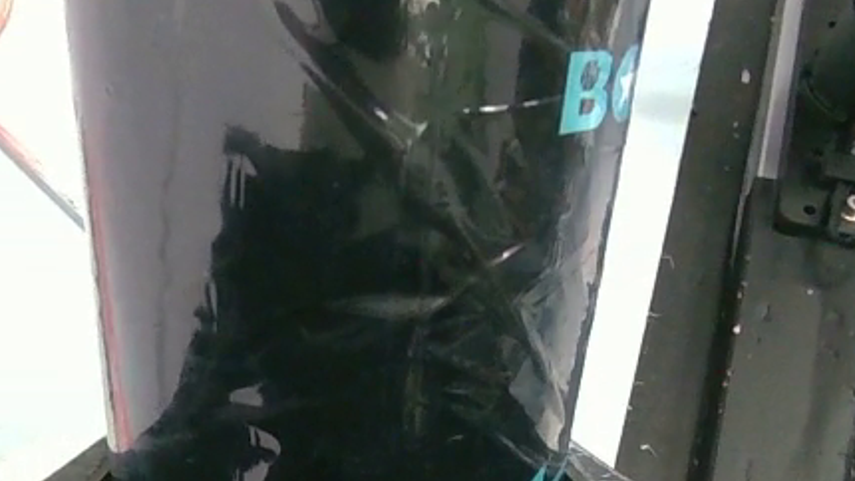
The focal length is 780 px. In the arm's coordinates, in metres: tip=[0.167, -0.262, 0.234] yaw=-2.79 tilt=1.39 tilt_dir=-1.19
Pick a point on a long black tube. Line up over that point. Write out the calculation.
Long black tube: at (344, 259)
Where the gripper would land: (341, 435)
Error right in the picture ≈ 0.010 m
Error up in the picture ≈ -0.009 m (as if seen from straight overhead; perspective puts the point's pixel above the landing spot)
Picture right, in the arm's axes = (cos(yaw), sin(yaw)) = (cos(-2.79), sin(-2.79)) = (-0.939, -0.344)
Picture up, in the arm's axes = (-sin(yaw), cos(yaw)) = (0.344, -0.939)
Move = error right × picture right + error up × picture up = 0.010 × (-0.939, -0.344) + (-0.009) × (0.344, -0.939) = (-0.012, 0.005) m
Target = tip + move = (0.167, -0.262) + (-0.012, 0.005) = (0.155, -0.257) m
Length of the move = √((-0.012)² + 0.005²) = 0.013 m
Lined up already (within 0.02 m)? 0.013 < 0.02, so yes
